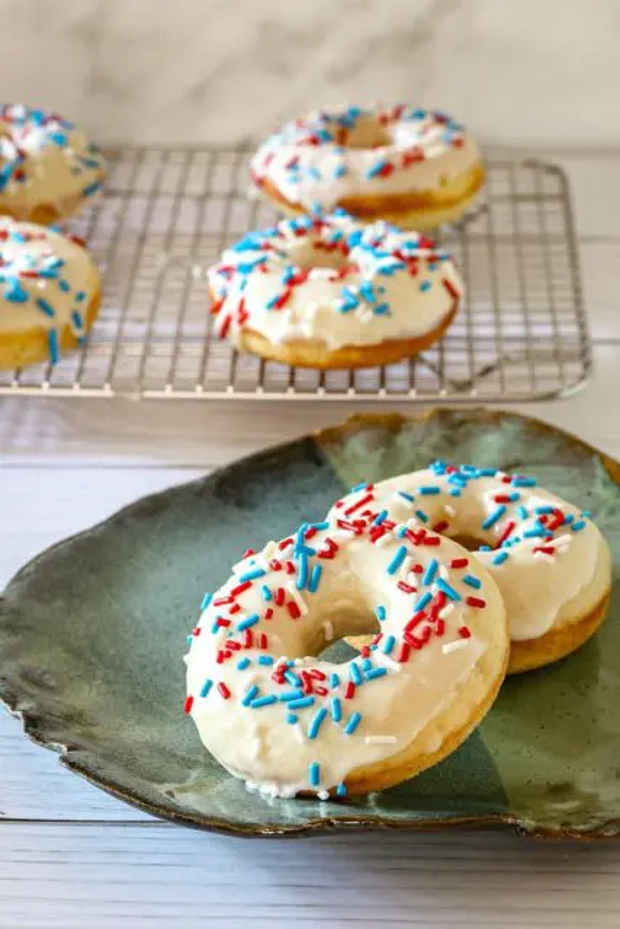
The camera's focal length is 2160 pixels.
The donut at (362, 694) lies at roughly 50.3 centimeters from the camera.
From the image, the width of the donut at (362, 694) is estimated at 7.8 centimeters.
